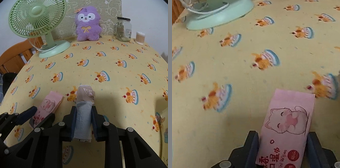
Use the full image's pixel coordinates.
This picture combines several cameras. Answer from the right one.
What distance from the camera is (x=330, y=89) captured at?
0.15 meters

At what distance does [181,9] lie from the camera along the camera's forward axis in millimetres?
458

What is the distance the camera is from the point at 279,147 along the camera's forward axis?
110mm

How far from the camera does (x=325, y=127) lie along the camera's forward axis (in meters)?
0.12

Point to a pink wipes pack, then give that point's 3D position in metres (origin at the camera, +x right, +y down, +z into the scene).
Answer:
(286,143), at (0.022, 0.045, 0.111)

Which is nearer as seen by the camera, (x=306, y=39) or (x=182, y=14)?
(x=306, y=39)

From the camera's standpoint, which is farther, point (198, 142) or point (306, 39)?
point (306, 39)

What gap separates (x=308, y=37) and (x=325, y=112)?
13.1 cm

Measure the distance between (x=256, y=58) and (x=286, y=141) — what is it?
0.12 metres

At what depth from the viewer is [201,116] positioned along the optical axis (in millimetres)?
157

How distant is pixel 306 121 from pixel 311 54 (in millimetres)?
106

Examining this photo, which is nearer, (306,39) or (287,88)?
(287,88)

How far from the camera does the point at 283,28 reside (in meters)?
0.25

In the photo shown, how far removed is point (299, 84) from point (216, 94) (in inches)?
3.60

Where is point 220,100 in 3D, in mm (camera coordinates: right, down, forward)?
(-39, 17, 166)

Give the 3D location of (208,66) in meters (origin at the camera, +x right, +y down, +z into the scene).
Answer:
(-0.066, -0.025, 0.210)

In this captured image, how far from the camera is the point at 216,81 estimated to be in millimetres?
187

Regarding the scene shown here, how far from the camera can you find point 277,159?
0.346ft

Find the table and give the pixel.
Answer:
[228,75]
